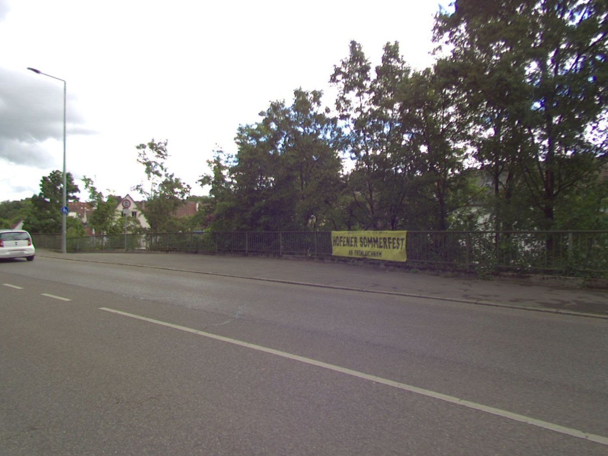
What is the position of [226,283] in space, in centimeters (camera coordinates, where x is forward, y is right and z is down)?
(1159, -211, 144)

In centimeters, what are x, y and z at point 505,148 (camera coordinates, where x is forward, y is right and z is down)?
(1048, 490, -189)

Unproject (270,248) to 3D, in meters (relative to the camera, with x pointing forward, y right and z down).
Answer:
(21.19, -1.66, 0.96)

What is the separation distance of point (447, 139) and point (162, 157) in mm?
22696

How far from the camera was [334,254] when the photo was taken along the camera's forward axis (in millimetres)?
19341

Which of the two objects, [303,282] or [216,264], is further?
[216,264]

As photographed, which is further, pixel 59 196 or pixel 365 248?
pixel 59 196

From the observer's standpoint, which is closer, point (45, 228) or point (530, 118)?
point (530, 118)

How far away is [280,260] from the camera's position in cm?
1895

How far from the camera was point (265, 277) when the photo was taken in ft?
40.6

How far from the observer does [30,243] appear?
18.8m

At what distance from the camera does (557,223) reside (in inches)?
427

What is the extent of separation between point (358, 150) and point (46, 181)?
113 ft

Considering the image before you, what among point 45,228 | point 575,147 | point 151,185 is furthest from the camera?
point 45,228

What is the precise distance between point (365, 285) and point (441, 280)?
1985 mm

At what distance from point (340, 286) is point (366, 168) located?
403 inches

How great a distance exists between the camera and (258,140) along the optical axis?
2277 centimetres

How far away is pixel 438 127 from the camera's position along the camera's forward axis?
696 inches

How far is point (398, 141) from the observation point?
19818mm

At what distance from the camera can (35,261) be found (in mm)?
20004

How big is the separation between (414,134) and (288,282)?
31.7 feet

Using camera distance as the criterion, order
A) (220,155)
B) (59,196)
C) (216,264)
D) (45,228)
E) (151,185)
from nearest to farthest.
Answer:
(216,264) → (220,155) → (151,185) → (45,228) → (59,196)

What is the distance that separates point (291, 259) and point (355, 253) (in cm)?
397
